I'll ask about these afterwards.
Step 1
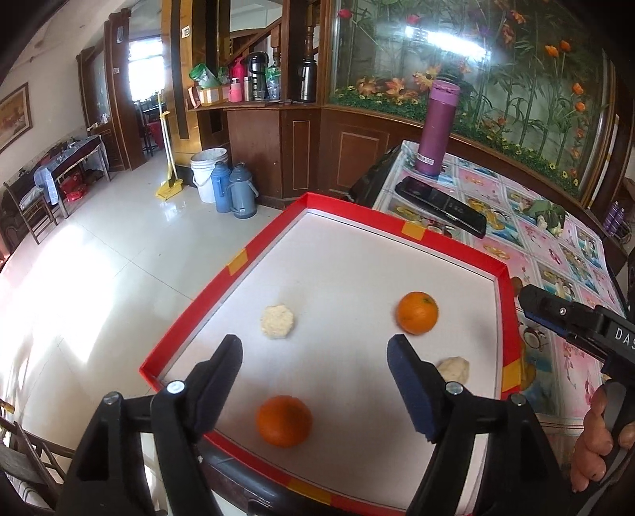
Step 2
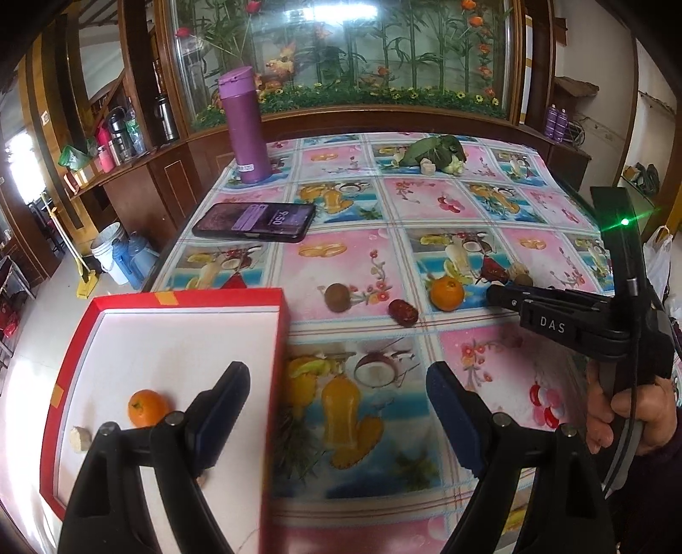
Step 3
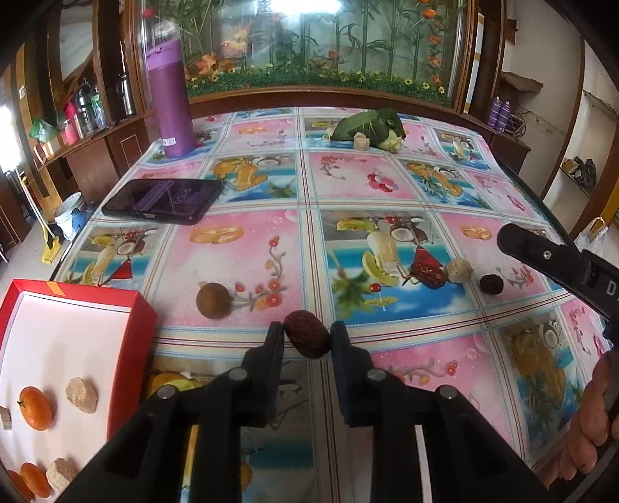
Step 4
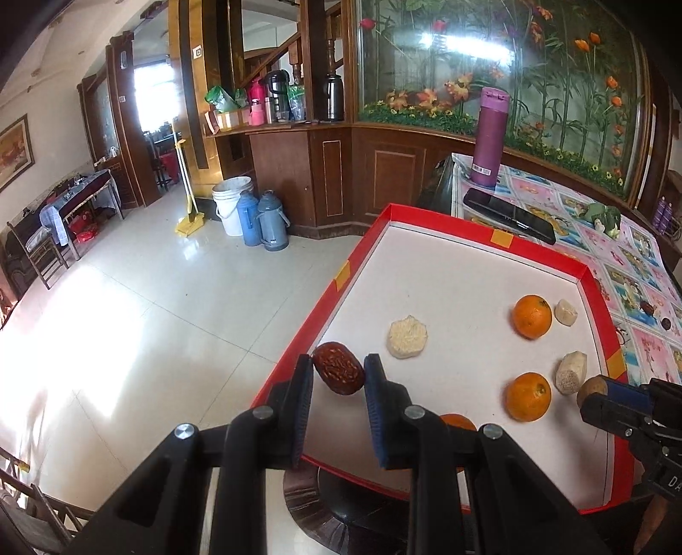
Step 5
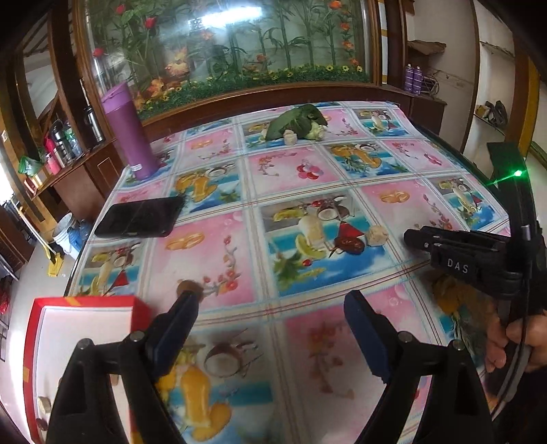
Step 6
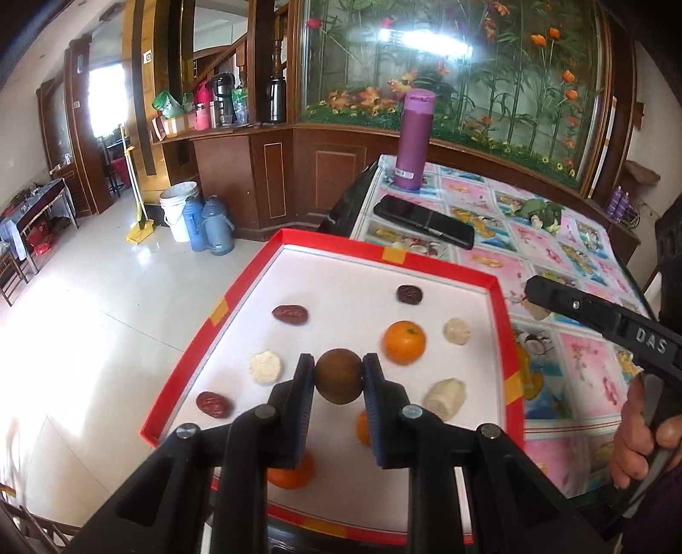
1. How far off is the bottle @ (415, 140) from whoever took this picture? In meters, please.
0.44 meters.
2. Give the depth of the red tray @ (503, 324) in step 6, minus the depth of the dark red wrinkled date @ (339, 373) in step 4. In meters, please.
0.10 meters.
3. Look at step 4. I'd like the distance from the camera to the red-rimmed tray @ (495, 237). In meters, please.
0.25 meters.
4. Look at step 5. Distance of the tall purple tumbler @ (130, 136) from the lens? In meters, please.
0.32 meters.
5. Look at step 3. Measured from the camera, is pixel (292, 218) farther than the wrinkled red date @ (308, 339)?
Yes.
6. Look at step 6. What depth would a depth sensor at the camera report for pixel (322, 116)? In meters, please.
1.20 meters.
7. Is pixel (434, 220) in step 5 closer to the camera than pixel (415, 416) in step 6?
No.
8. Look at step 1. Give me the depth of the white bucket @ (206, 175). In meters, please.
1.54 meters.
